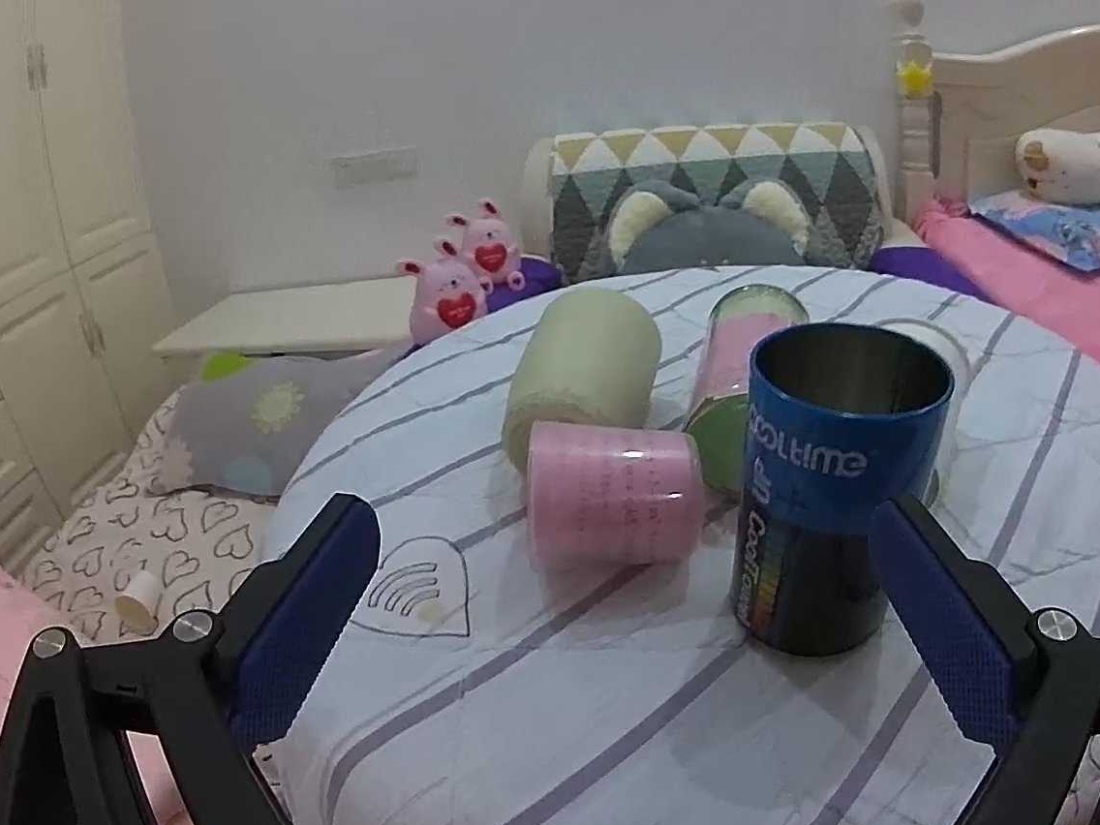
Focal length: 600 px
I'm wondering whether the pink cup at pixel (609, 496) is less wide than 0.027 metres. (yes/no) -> No.
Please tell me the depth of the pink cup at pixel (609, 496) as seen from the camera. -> 21.9 centimetres.
